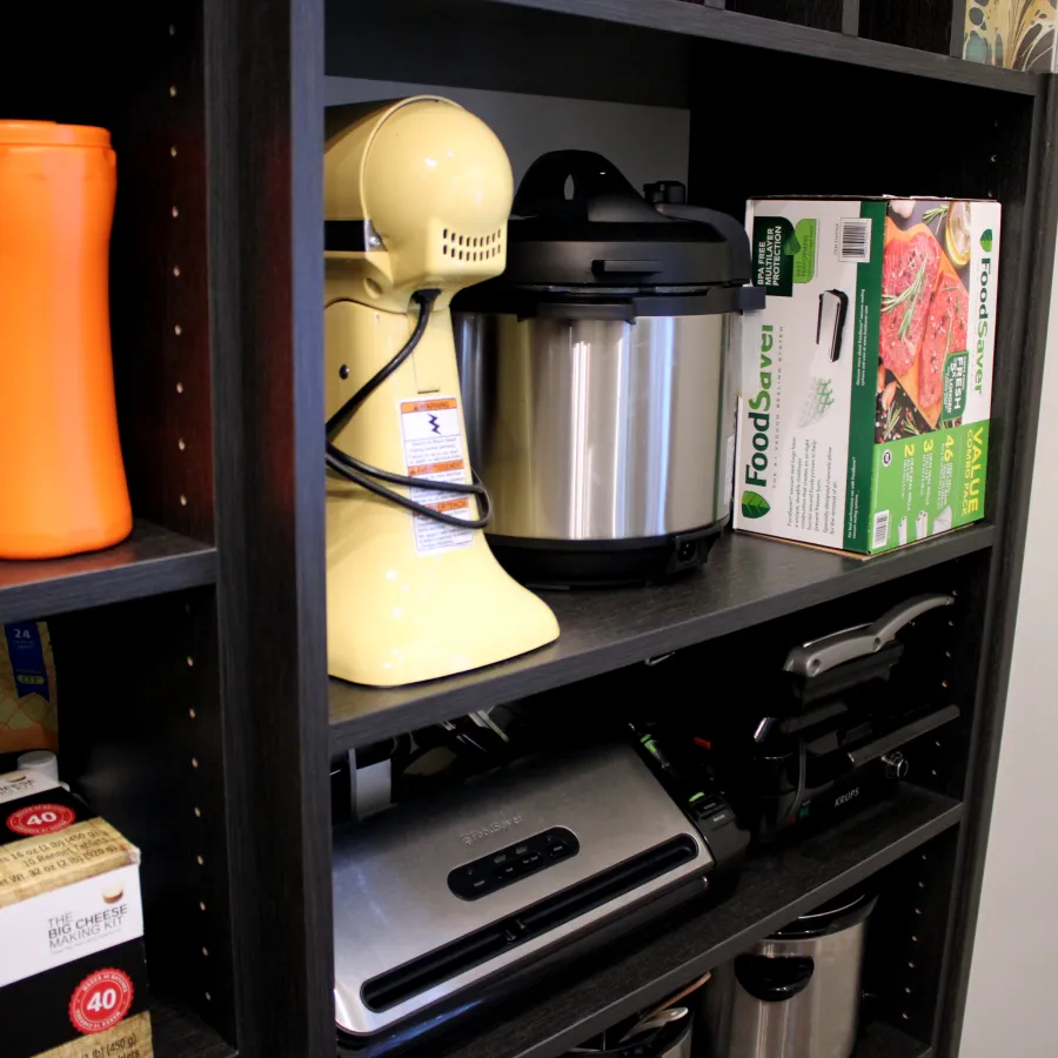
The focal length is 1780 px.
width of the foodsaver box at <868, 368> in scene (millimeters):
206
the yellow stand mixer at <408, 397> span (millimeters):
365
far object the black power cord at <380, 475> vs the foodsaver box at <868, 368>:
foodsaver box
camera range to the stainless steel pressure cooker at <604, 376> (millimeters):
1239
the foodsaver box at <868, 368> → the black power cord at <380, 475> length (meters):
0.452
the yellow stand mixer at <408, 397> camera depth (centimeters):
113.3
